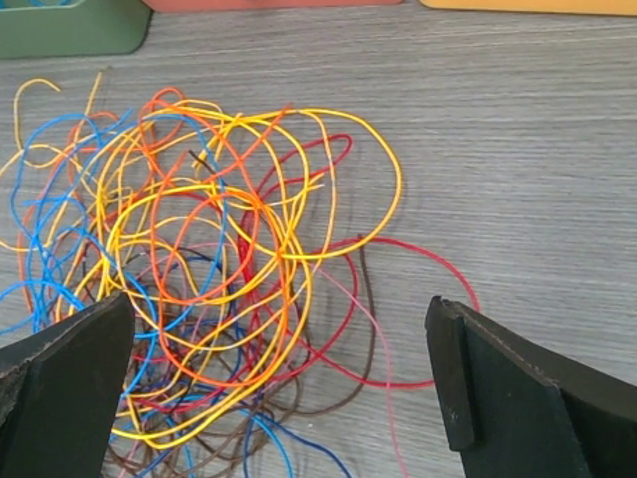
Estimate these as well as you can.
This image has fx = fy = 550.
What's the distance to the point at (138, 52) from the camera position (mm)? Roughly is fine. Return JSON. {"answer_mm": 388}
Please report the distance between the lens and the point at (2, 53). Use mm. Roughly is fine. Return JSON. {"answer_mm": 419}
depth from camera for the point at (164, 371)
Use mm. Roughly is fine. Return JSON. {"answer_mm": 309}
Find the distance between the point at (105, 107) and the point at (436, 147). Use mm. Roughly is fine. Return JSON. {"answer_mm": 237}
